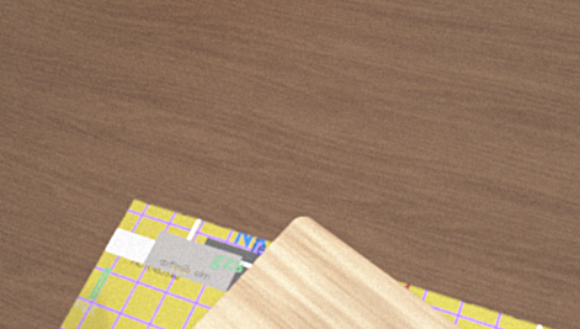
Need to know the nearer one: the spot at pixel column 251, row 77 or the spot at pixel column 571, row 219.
The spot at pixel column 571, row 219

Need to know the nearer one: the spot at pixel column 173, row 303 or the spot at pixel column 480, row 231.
The spot at pixel column 173, row 303

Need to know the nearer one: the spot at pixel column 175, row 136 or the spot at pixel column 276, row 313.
The spot at pixel column 276, row 313

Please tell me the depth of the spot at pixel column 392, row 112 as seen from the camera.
1.67 m

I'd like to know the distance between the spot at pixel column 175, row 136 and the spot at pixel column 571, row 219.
0.96 m

